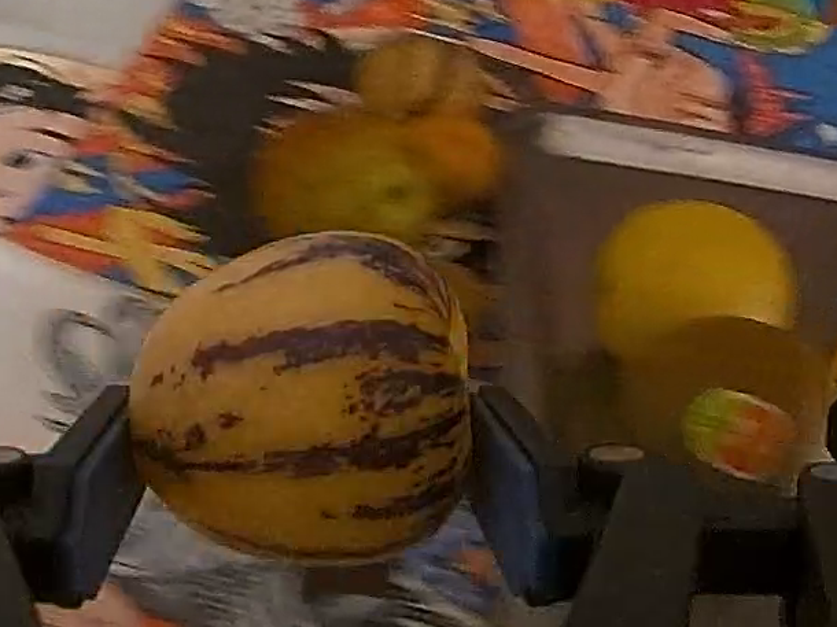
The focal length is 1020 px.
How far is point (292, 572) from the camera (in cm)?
20.8
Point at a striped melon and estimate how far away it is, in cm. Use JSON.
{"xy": [298, 409], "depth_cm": 12.7}
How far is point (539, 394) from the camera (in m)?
0.261
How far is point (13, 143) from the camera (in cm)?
35.0
